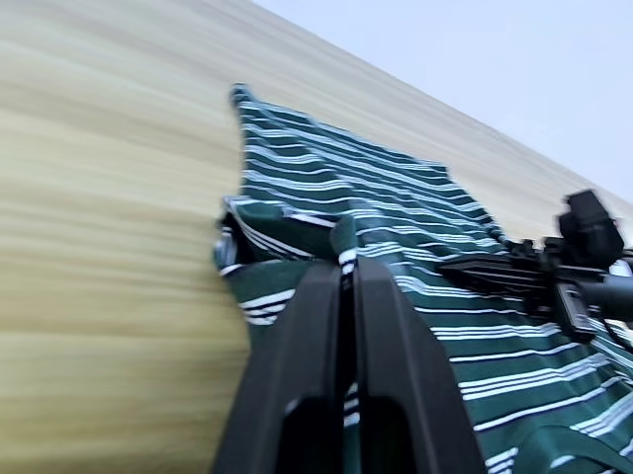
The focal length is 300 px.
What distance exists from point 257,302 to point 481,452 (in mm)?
106

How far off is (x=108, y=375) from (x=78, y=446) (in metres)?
0.02

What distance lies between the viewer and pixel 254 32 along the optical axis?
43.7 cm

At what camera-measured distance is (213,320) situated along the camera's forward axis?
0.15 meters

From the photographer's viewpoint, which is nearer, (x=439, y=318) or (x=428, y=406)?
(x=428, y=406)

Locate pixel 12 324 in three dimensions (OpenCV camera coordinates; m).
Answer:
(-0.118, 0.027, 0.112)

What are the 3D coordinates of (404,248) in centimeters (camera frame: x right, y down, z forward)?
(6.6, -0.4, 24.3)

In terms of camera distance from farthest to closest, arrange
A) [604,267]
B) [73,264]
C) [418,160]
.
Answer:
[418,160], [604,267], [73,264]

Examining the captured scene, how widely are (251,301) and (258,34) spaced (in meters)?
0.46

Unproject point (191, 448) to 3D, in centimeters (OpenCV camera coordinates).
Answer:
(-5.1, 7.5, 11.5)

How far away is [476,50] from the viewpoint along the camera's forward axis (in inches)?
24.08

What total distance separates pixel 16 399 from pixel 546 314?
1.096 feet

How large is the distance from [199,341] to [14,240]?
9.1cm

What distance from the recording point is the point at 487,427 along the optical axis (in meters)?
0.17

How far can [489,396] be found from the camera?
0.610 feet

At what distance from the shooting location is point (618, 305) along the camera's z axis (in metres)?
0.25

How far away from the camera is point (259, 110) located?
0.28 metres

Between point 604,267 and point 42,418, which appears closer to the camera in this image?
point 42,418

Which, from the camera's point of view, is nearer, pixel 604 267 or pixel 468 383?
pixel 468 383

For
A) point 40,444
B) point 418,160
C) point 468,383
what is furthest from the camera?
point 418,160

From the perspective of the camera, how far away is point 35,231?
0.446 ft

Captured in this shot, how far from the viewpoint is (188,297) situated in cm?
14.8

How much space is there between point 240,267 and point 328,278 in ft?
0.26
